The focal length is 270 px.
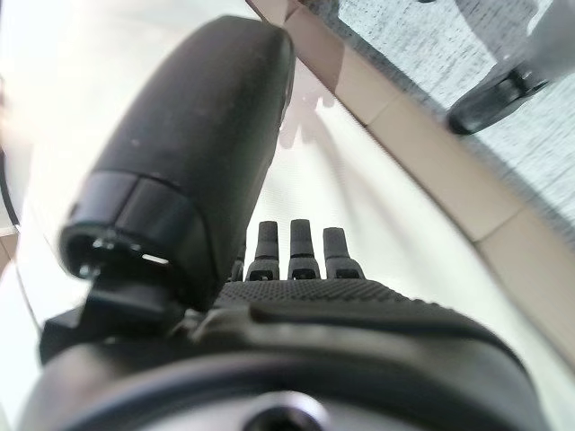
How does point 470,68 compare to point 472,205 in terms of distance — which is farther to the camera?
point 470,68

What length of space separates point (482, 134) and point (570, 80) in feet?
0.54

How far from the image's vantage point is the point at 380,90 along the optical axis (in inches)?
17.63

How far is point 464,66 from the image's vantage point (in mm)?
602

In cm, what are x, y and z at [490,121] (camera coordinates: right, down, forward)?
(47.8, -19.2, 58.0)

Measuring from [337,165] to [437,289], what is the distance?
17.5 centimetres

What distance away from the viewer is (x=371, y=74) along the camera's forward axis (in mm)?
452

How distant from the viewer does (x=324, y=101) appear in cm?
38.8

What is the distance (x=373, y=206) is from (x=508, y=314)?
0.19 m

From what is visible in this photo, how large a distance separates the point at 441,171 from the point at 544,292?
0.718 ft

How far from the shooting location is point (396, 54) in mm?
667

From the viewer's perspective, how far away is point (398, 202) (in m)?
0.34

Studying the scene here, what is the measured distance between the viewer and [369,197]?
0.32 m

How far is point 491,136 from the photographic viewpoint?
0.60 meters

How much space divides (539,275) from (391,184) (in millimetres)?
263

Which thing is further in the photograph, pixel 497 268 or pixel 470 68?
pixel 470 68

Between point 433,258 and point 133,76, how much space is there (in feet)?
1.48

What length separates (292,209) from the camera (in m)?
0.32

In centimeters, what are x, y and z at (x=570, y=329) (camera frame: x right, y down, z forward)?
(42.9, 16.5, 37.1)

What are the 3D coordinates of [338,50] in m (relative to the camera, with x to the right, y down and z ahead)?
(0.122, -0.269, 0.457)

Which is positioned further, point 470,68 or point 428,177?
point 470,68
